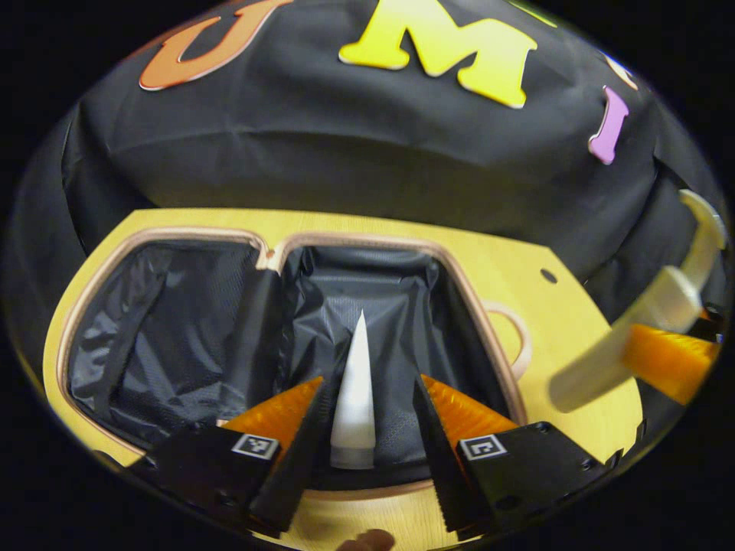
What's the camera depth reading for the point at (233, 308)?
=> about 19.9 cm
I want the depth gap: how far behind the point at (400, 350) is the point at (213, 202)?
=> about 11.4 cm
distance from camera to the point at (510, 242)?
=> about 51.1 cm
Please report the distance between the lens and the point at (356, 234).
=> about 29.6 cm
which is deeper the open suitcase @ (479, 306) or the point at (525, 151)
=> the point at (525, 151)
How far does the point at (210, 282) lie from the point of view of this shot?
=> about 21.2 cm
